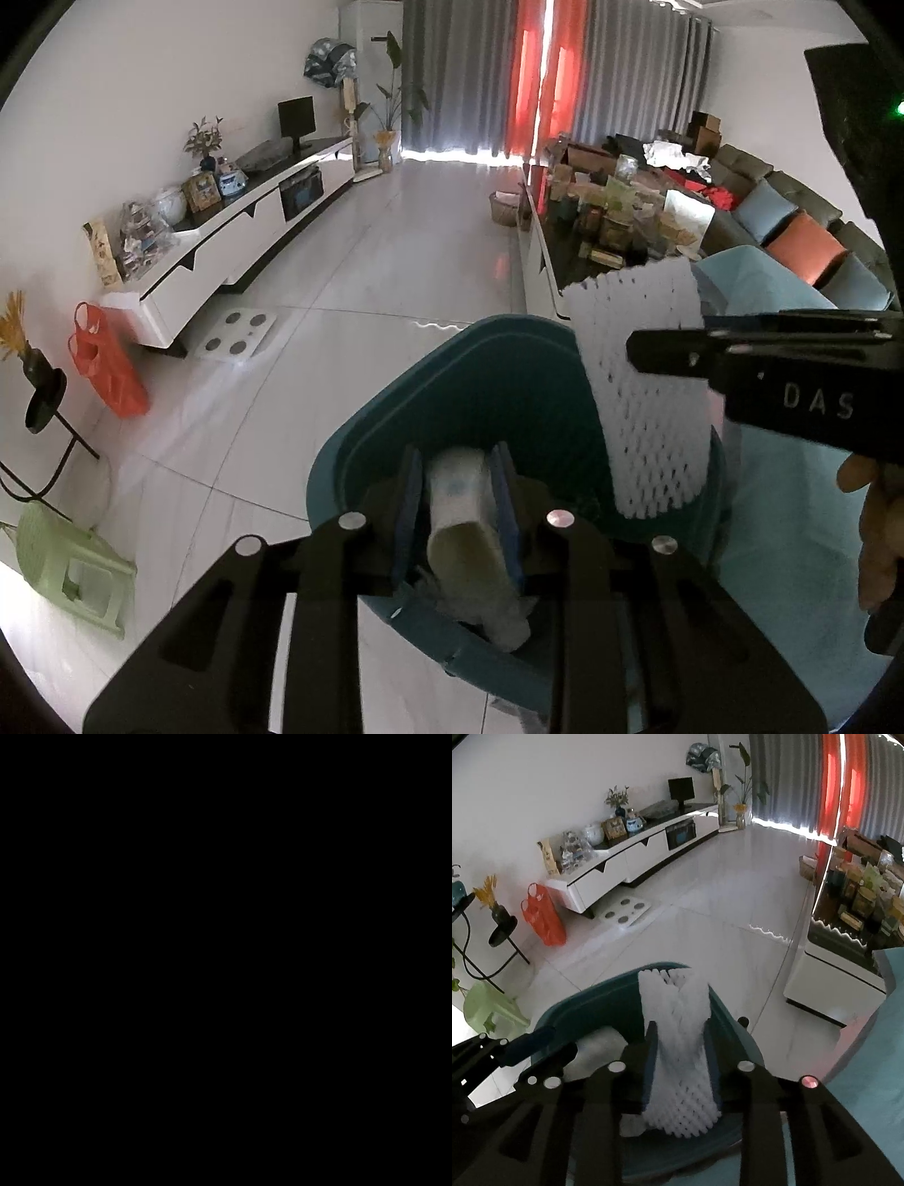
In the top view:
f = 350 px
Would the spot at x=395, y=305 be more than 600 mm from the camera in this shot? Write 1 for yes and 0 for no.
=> 1
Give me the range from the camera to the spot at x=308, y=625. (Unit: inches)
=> 1.7 in
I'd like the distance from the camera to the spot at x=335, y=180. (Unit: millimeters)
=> 2096 mm
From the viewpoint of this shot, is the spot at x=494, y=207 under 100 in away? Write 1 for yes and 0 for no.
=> 1
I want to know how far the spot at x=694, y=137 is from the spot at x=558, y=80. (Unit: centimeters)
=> 146.4 cm
